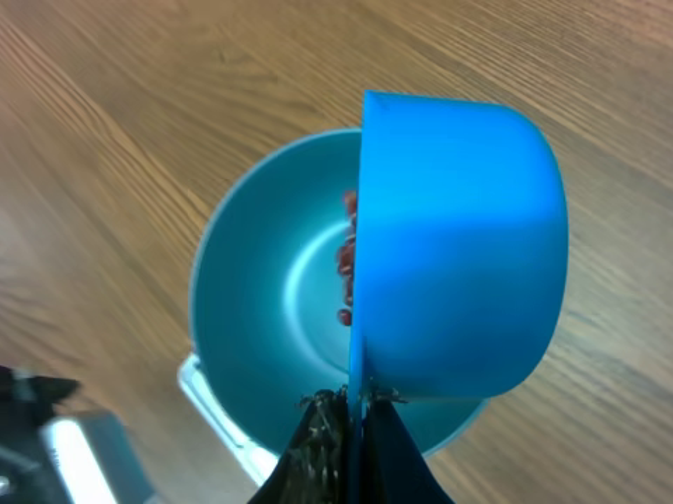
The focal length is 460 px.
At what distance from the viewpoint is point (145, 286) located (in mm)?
382

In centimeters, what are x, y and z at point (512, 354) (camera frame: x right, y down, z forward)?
(3.8, 2.2, 9.7)

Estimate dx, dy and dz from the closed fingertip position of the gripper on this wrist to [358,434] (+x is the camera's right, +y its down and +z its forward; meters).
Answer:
(-0.002, -0.003, -0.017)

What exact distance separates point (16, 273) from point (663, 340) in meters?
0.518

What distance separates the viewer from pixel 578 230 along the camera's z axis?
0.286m

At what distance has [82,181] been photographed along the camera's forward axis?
0.427 m

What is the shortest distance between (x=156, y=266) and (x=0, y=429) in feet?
0.827

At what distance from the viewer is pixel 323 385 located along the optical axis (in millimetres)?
284

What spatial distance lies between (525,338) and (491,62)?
0.289 m

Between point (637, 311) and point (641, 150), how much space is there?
0.105m

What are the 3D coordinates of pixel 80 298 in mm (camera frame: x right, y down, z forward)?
(-218, 40, 401)

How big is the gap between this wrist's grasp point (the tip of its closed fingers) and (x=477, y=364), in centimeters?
2.7

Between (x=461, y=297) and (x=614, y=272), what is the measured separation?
0.235 meters

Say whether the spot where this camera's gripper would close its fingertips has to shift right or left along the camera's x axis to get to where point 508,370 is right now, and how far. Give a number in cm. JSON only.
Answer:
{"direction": "right", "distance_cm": 3.3}

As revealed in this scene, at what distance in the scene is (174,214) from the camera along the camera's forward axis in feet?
1.269

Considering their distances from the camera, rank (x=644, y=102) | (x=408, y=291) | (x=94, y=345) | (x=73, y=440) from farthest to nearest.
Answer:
(x=94, y=345)
(x=644, y=102)
(x=73, y=440)
(x=408, y=291)

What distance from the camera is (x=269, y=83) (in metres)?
0.382

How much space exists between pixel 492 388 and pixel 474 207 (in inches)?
1.64

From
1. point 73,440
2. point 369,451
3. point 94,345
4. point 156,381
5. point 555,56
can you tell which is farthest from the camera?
point 94,345

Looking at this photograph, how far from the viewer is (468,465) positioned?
0.922 feet

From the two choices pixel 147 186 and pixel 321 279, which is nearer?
pixel 321 279

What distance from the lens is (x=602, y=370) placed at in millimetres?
267

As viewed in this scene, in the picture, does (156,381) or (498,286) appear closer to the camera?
(498,286)

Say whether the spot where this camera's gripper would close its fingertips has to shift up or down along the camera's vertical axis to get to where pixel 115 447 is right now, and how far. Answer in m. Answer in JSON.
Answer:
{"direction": "down", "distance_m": 0.030}

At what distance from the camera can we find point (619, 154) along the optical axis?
0.287 m

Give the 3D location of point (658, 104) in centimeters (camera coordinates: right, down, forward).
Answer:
(21.2, -9.8, 28.4)

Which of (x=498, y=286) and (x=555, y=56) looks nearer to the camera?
(x=498, y=286)
